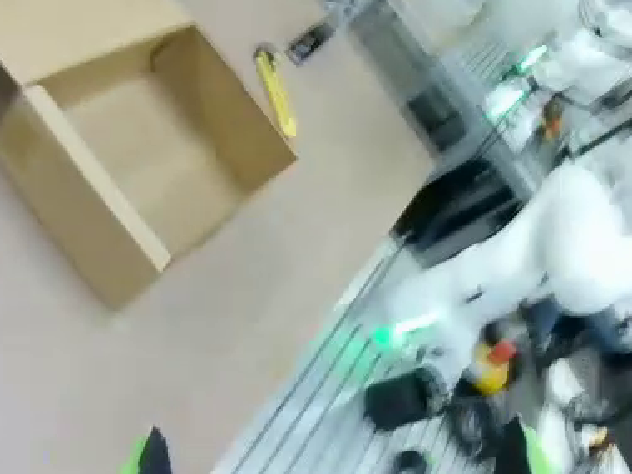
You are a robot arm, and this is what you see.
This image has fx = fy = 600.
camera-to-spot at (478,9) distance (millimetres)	2149
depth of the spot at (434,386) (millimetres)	885
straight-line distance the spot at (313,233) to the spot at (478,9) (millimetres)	1780
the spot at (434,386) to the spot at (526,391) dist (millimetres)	345
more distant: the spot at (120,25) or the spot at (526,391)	spot at (526,391)
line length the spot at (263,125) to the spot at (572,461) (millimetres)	910
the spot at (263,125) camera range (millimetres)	614
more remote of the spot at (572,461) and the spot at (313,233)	spot at (572,461)
